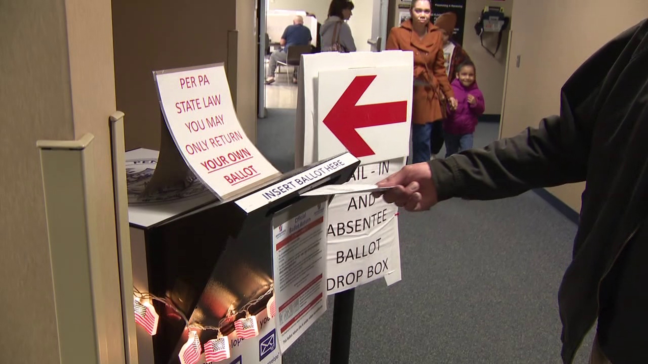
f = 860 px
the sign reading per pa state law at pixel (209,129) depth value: 1.46 m
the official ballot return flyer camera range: 1.64 m
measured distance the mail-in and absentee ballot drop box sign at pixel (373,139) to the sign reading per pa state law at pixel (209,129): 0.51 m
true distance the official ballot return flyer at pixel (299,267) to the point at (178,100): 0.42 m
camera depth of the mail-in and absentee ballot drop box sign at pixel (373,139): 1.87 m
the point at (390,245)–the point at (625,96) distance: 0.70 m
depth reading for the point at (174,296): 1.36 m
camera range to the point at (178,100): 1.41 m
